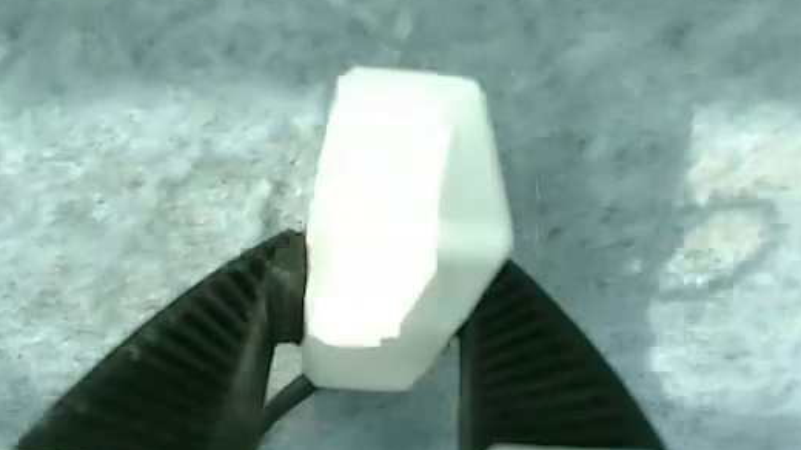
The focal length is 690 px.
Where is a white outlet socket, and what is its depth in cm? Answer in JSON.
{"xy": [401, 204], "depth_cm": 10.7}
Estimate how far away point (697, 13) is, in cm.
12.2
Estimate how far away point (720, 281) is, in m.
0.150
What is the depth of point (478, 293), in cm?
10.7
